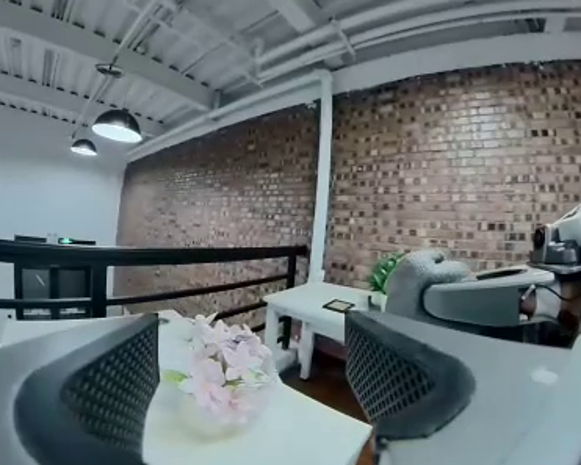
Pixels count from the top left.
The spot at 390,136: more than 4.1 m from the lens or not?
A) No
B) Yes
A
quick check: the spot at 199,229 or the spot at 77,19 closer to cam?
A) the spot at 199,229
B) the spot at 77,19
B
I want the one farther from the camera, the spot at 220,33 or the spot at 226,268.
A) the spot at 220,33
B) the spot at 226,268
B
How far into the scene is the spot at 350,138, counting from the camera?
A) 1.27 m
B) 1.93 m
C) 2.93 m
B
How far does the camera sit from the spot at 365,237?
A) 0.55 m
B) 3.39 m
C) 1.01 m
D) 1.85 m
D
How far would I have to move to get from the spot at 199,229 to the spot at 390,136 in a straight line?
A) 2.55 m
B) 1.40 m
A
